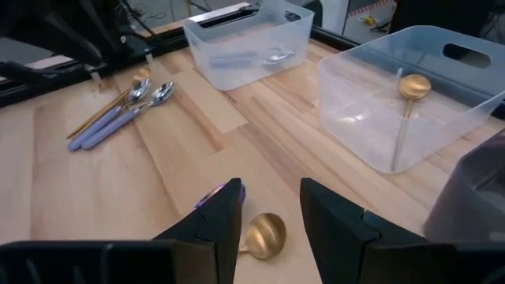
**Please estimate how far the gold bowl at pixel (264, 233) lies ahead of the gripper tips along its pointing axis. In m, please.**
0.082 m

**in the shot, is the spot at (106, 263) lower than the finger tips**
yes

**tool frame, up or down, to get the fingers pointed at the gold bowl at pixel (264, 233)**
down

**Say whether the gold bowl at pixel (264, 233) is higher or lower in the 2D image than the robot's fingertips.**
lower

